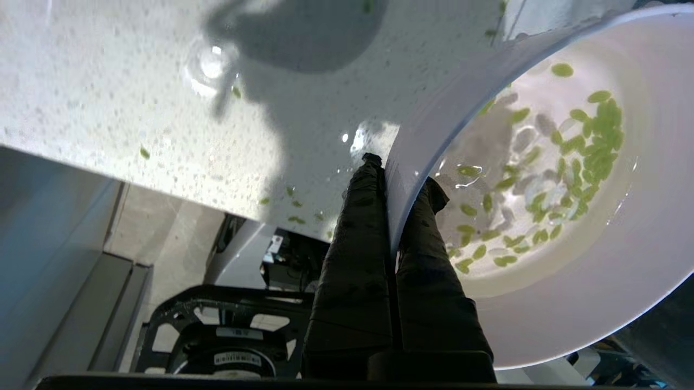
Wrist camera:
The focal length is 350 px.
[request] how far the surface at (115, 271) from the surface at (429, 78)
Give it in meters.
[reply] 1.233 m.
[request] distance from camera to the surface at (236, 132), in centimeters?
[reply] 26.1 cm.
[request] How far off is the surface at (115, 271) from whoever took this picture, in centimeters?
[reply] 114.1 cm.
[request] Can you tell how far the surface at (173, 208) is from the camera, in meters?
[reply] 1.197 m.
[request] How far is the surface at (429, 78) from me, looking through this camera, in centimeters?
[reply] 28.5 cm.
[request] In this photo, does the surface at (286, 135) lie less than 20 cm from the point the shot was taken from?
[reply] No.
